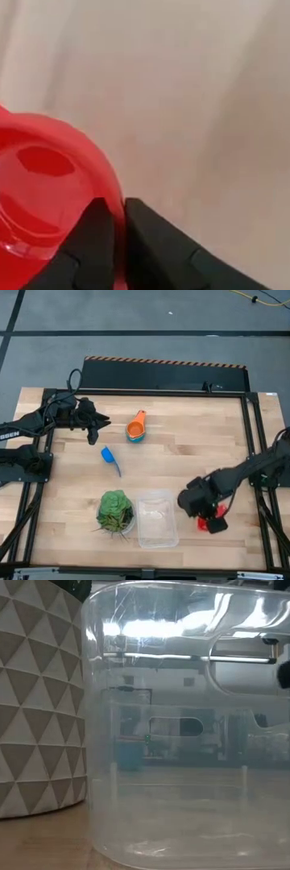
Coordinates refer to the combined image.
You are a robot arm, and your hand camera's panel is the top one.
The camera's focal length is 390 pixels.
Input: How far is the red measuring cup at [1, 208] located from pixel [259, 162]?
Output: 10 centimetres
Input: which of pixel [104, 5] and pixel [83, 219] does the camera see from farther away
Output: pixel [104, 5]
Input: How far does the camera sit from the red measuring cup at [1, 208]?
Output: 12 centimetres
